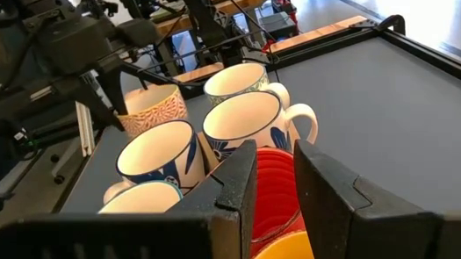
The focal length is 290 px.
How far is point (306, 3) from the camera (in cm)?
427.5
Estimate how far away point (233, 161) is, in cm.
8.5
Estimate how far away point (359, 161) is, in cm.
39.4
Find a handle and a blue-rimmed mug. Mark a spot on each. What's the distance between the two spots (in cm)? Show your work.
Handle: pixel (299, 111), depth ≈ 29.5 cm
Blue-rimmed mug: pixel (148, 151), depth ≈ 30.2 cm
Gap in the image plane ≈ 16.4 cm
Depth gap = 30.2 − 29.5 = 0.7 cm
Straight-line distance = √(gap in the image plane² + depth gap²) = √(16.4² + 0.7²) = 16.4 cm
